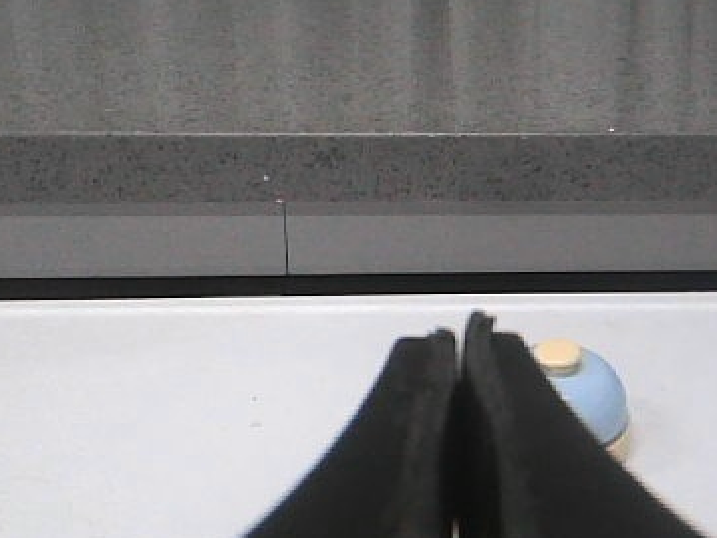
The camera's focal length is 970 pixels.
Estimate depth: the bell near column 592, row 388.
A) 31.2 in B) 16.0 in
B) 16.0 in
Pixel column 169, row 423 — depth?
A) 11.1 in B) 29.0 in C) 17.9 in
C) 17.9 in
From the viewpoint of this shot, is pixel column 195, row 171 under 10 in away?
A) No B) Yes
A) No
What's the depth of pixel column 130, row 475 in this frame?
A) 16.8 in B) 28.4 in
A) 16.8 in
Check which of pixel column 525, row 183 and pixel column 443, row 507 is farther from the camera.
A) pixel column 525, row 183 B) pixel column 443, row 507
A) pixel column 525, row 183
